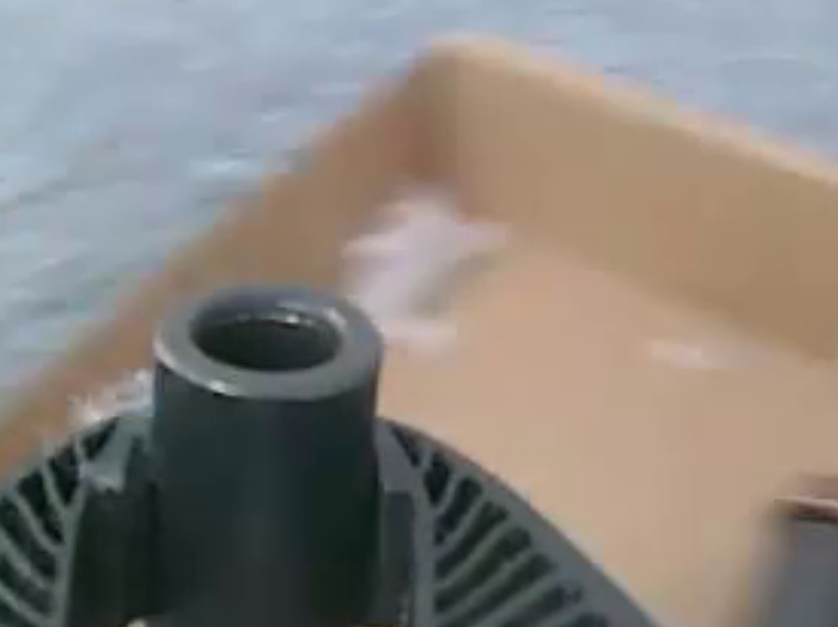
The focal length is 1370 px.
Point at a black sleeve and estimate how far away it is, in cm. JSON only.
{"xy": [260, 430], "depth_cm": 10.4}
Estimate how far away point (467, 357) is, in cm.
25.2
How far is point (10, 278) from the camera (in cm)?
28.2
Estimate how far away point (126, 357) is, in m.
0.215
